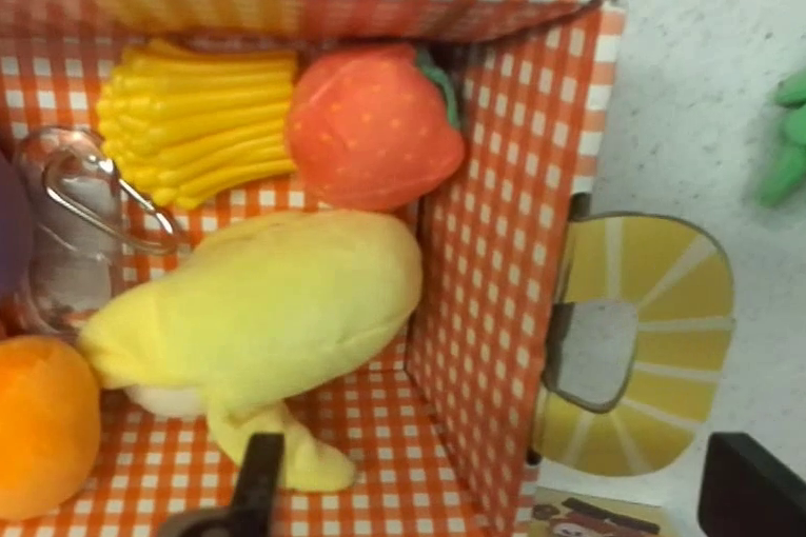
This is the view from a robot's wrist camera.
In this image, is the red strawberry narrower than 3 in?
[A] Yes
[B] No
Answer: [A] Yes
Can you estimate how far the yellow plush toy at column 268, row 303 is from the checked fruit box at column 504, row 247?
[A] 1.3 in
[B] 2.9 in
Answer: [B] 2.9 in
What's the depth to the yellow plush toy?
[A] 93.0 in
[B] 20.3 in
[C] 43.5 in
[D] 9.5 in
Answer: [D] 9.5 in
